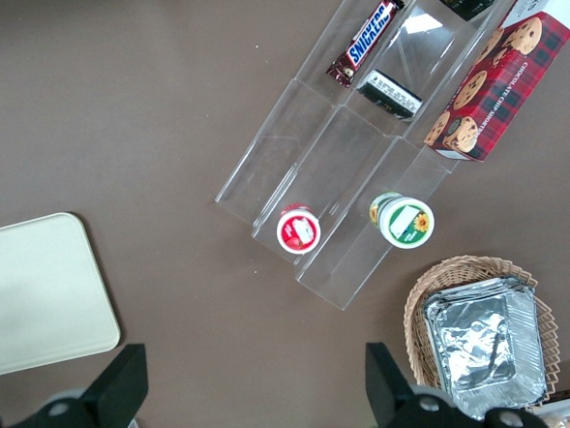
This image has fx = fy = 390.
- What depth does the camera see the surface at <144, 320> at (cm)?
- 65.8 cm.
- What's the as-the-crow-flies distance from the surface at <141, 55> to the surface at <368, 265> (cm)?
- 46.4 cm.
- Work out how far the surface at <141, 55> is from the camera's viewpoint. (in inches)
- 22.9 in.
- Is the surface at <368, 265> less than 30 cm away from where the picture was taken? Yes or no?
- No.
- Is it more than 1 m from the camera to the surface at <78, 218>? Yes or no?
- No.
